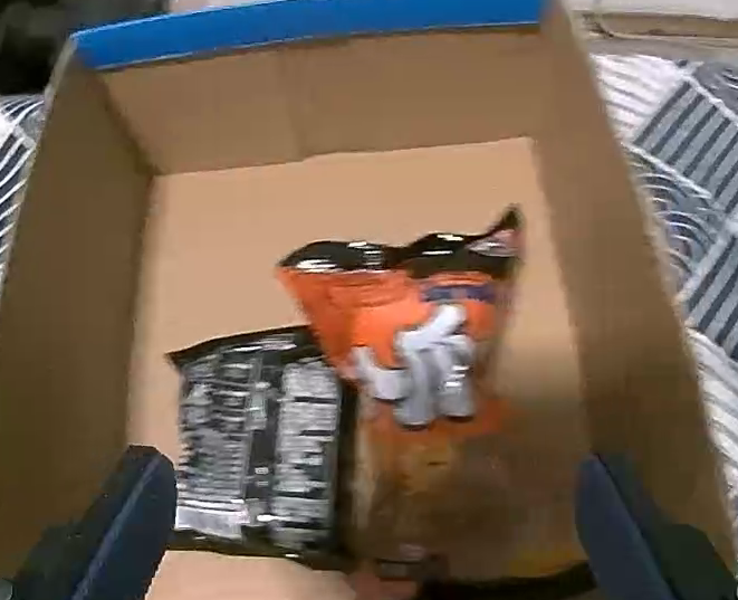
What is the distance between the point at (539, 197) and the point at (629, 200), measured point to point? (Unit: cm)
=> Taking depth into account, the point at (539, 197) and the point at (629, 200) are 12.7 centimeters apart.
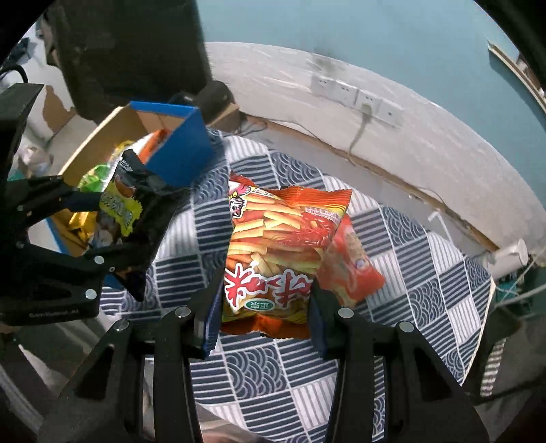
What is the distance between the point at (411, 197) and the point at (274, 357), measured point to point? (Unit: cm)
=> Taking depth into account, the point at (411, 197) and the point at (274, 357) are 83.9 centimeters apart.
